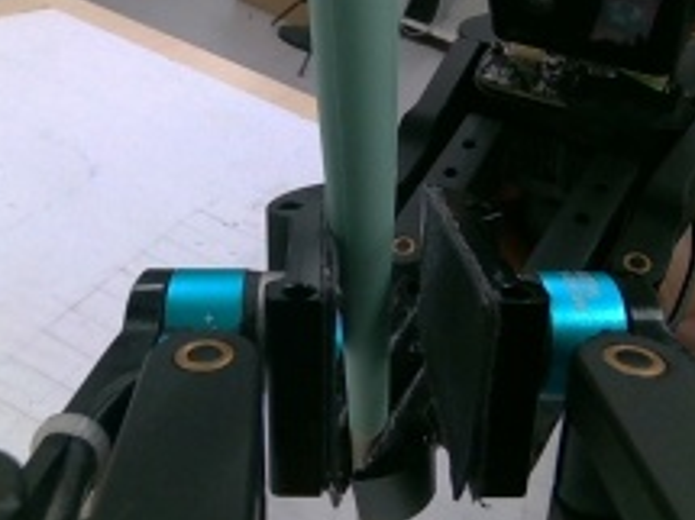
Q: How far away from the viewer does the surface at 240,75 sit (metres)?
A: In camera coordinates, the surface at 240,75 has a depth of 0.649 metres.
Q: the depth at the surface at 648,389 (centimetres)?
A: The estimated depth of the surface at 648,389 from the camera is 6.8 centimetres.
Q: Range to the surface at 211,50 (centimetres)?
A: The surface at 211,50 has a depth from the camera of 244.0 centimetres.
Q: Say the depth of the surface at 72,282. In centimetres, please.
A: Relative to the camera, the surface at 72,282 sits at a depth of 32.5 centimetres.
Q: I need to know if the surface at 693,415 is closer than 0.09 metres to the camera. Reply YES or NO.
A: YES.
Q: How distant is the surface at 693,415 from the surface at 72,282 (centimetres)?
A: The distance separating the surface at 72,282 and the surface at 693,415 is roughly 30.6 centimetres.
